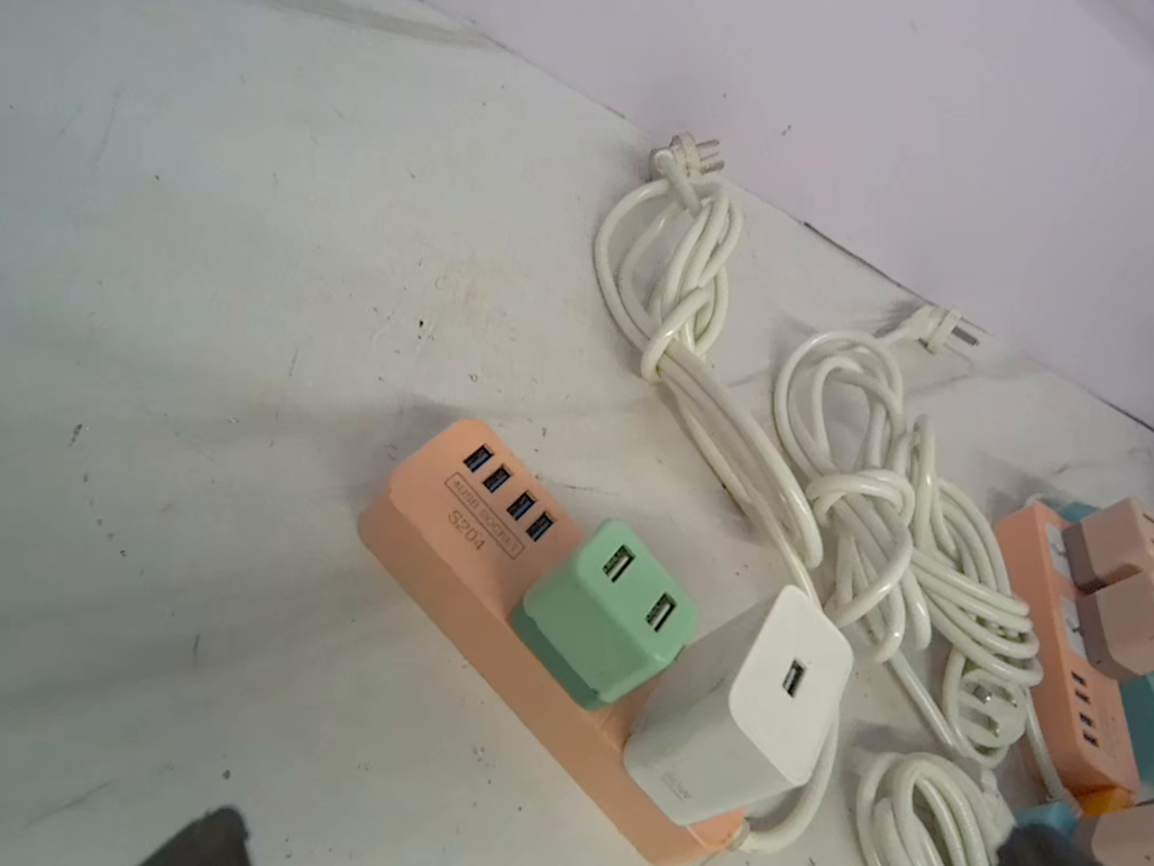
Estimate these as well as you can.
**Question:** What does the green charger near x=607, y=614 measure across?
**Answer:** 0.048 meters, roughly.

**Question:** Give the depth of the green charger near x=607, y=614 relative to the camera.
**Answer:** Close to 0.220 meters.

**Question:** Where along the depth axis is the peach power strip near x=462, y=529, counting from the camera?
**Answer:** It's 0.258 meters away.

